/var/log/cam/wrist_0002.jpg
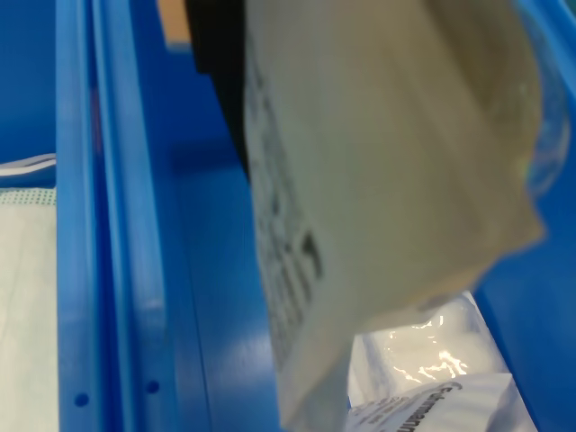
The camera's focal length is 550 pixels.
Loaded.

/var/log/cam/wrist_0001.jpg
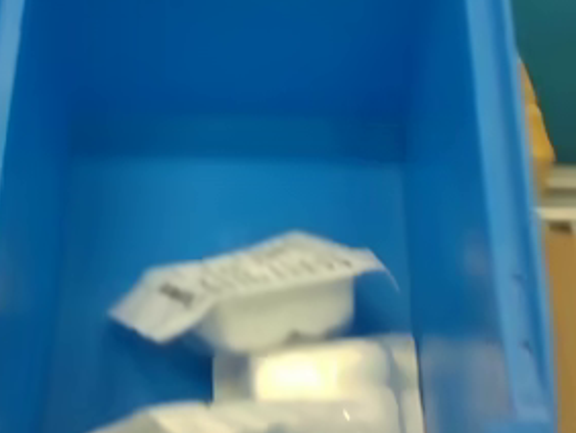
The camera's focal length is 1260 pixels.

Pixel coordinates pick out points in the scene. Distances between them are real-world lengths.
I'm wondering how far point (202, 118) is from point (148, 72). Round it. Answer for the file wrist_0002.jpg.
About 6 centimeters
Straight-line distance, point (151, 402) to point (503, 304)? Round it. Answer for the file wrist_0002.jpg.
About 17 centimeters
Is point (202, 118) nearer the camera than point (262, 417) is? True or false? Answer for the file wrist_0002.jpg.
False
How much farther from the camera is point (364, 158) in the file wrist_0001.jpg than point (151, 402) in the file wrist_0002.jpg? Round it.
38 centimeters
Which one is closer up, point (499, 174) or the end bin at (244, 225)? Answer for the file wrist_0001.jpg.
Point (499, 174)
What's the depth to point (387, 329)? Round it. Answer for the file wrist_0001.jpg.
About 45 centimeters
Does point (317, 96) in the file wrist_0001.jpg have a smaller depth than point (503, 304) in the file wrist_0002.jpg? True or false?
False
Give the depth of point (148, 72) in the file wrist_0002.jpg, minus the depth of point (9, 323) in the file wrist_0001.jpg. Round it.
-14 centimeters
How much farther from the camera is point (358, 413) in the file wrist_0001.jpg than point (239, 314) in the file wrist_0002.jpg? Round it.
14 centimeters
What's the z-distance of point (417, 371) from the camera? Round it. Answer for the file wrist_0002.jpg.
About 21 centimeters
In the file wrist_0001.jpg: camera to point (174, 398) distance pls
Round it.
About 43 centimeters
